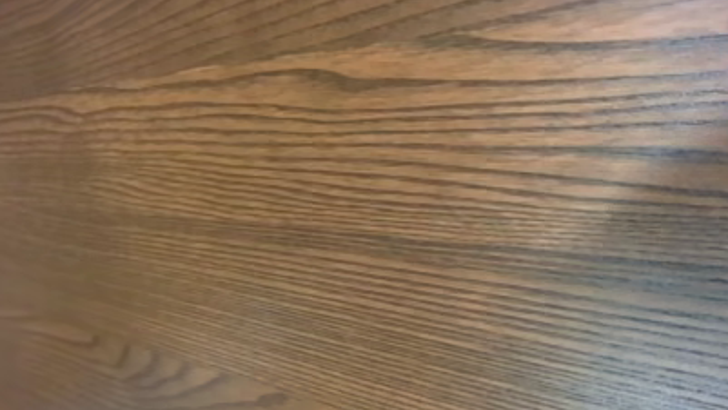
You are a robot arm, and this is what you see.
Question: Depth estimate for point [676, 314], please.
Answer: ~17.9 cm

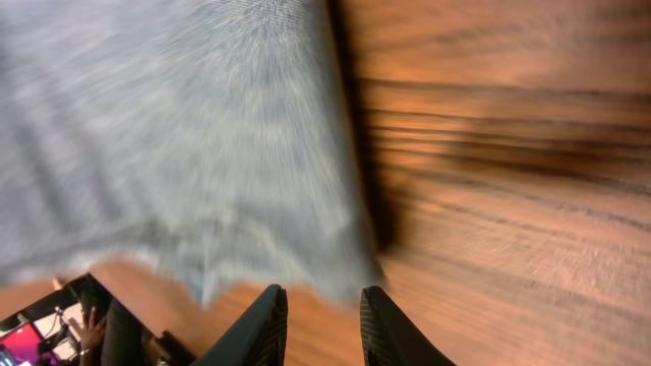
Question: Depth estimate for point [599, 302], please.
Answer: ~9.9 cm

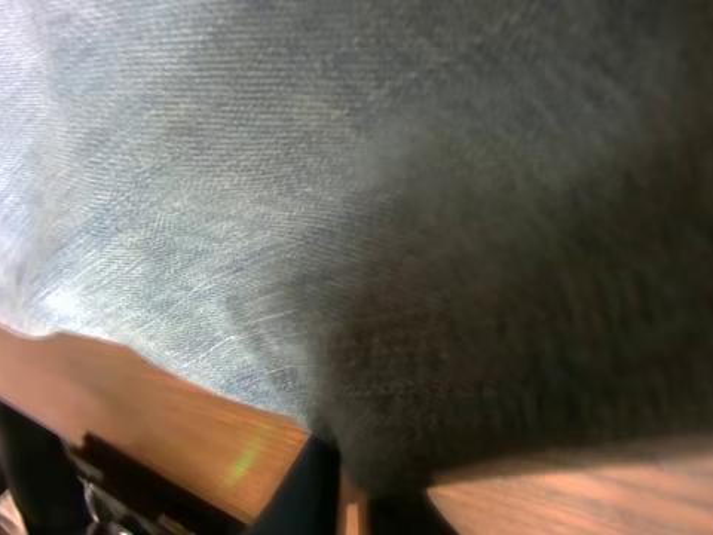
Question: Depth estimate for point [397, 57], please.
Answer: ~7.9 cm

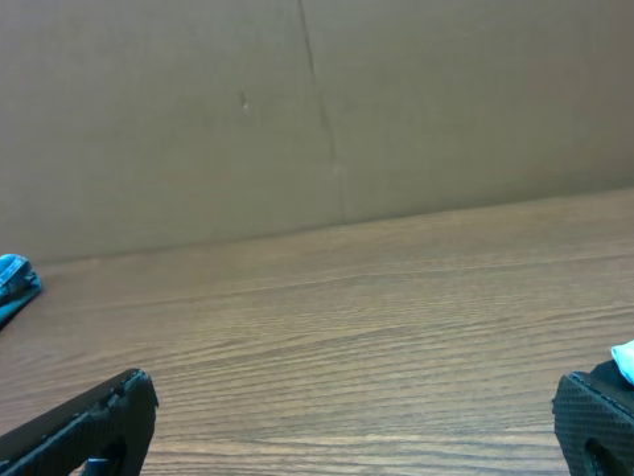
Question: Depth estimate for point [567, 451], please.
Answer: ~8.6 cm

